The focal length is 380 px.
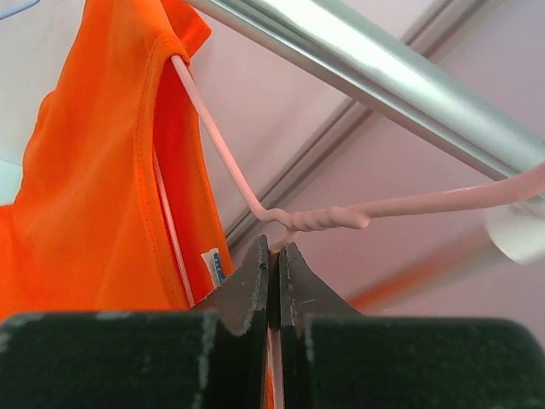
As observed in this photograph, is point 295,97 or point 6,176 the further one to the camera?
point 6,176

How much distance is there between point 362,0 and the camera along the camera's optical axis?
1.178 feet

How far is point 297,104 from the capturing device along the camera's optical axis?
444 mm

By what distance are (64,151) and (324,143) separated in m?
0.280

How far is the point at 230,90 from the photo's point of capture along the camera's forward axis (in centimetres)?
43.6

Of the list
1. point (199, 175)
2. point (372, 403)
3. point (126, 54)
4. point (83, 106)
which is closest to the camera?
point (372, 403)

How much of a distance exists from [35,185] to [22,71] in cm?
17.4

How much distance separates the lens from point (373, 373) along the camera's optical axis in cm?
3.1

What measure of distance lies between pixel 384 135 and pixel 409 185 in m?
0.074

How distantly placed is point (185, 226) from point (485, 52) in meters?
0.302

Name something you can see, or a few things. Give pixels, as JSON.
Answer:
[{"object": "pale pink hanger", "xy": [323, 217]}, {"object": "rail", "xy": [352, 53]}]

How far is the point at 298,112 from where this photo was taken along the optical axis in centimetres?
45.3

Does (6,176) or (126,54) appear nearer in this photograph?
(126,54)

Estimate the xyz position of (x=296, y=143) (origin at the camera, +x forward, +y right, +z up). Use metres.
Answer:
(0.495, 0.032, 0.079)

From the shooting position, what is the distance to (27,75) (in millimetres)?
440

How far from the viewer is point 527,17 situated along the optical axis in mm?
299

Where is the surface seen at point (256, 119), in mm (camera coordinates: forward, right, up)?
(469, -19, 104)

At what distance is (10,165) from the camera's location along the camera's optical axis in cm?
57.6
